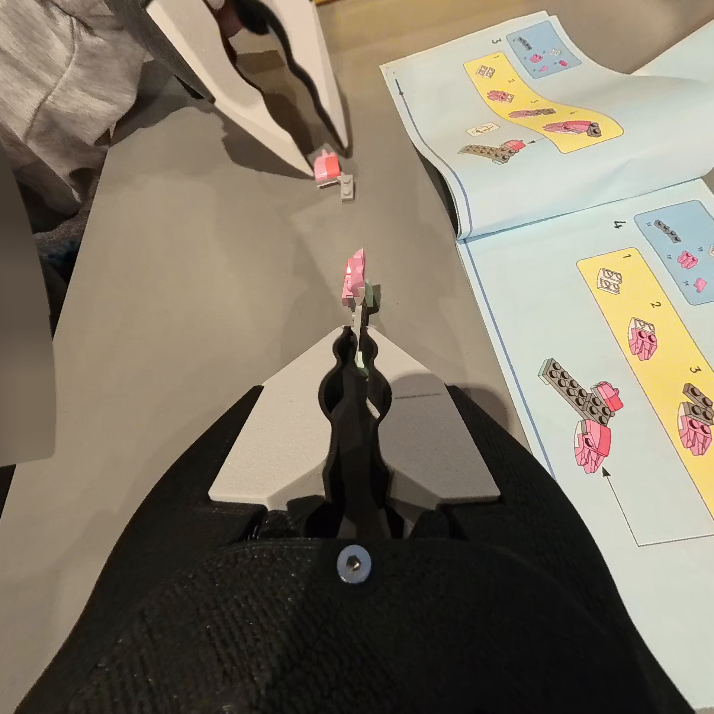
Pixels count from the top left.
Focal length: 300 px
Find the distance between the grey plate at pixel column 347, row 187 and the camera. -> 7.5 in.
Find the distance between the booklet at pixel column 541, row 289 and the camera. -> 6.0 in.
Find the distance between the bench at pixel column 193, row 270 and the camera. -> 7.7 in.
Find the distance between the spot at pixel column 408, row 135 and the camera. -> 8.0 in.
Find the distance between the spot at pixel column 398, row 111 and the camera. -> 8.4 in.
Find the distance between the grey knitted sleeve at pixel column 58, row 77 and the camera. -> 8.5 in.
